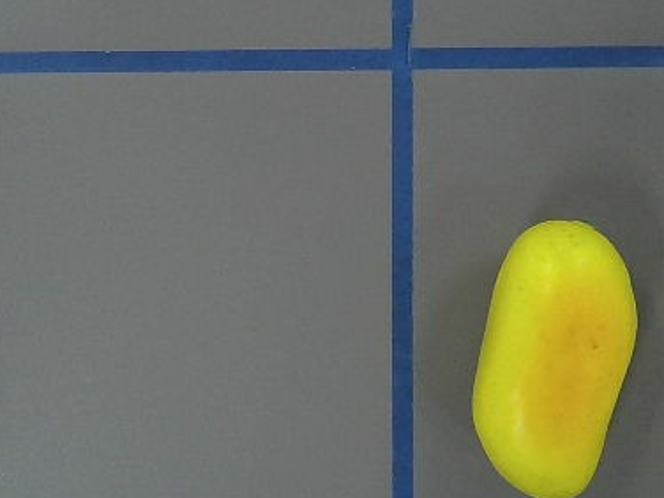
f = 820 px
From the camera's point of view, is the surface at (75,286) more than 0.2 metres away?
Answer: Yes.
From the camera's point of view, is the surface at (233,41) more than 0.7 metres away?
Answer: No.
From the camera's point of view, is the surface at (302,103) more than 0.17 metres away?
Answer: Yes.
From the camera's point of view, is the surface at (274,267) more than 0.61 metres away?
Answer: No.
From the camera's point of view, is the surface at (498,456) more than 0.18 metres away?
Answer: Yes.
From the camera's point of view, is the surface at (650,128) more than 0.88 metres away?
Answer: No.
